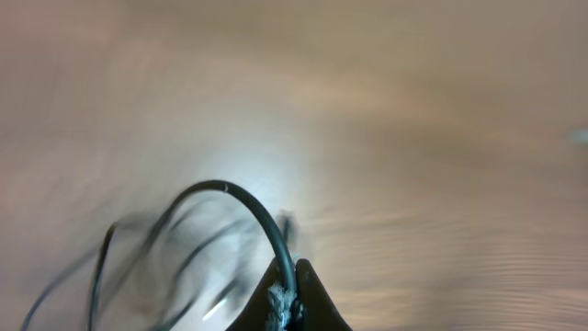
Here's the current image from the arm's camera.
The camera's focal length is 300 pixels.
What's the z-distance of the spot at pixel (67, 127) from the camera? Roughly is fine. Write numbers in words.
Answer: thirty-nine centimetres
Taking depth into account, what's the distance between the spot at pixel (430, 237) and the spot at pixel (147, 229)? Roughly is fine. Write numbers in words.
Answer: forty-eight centimetres
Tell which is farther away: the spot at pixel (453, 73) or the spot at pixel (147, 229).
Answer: the spot at pixel (453, 73)
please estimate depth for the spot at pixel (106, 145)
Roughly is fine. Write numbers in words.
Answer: forty centimetres
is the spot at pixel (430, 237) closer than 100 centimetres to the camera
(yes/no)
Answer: yes
